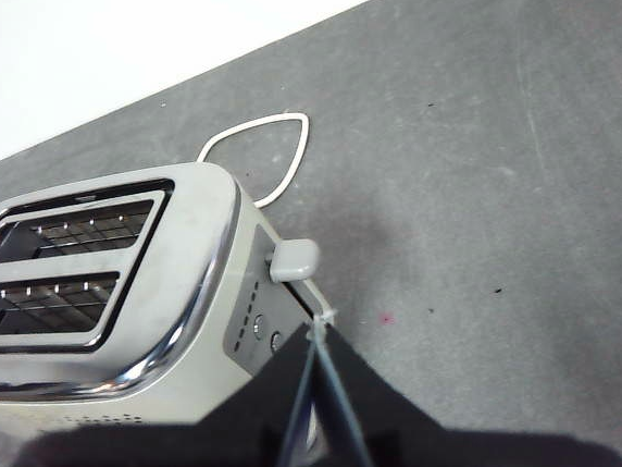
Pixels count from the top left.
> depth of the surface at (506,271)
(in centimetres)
37.8 cm.
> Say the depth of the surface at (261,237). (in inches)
11.6 in.
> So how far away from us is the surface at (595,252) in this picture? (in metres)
0.360 m.
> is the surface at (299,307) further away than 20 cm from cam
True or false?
True.
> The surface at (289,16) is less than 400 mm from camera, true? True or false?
False.
